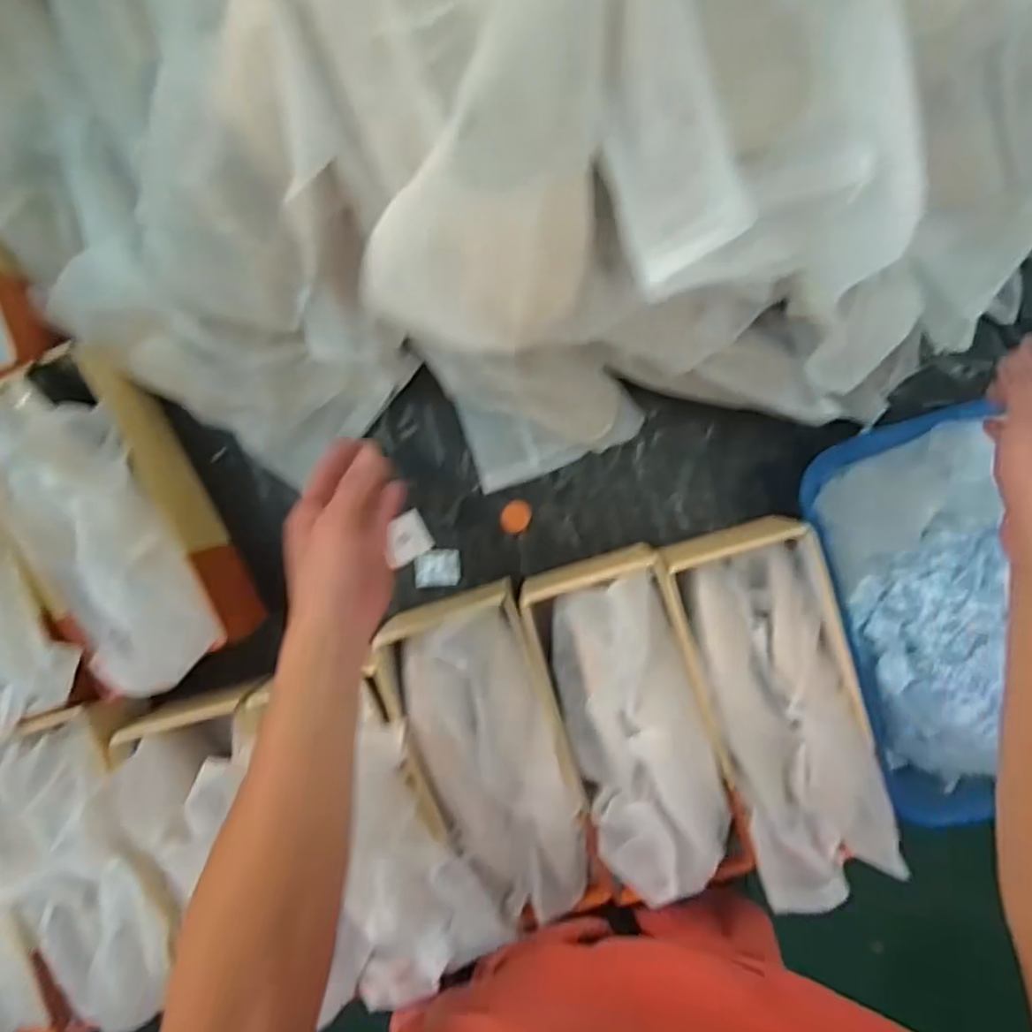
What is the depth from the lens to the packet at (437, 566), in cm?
65.5
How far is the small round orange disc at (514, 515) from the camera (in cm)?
65.4
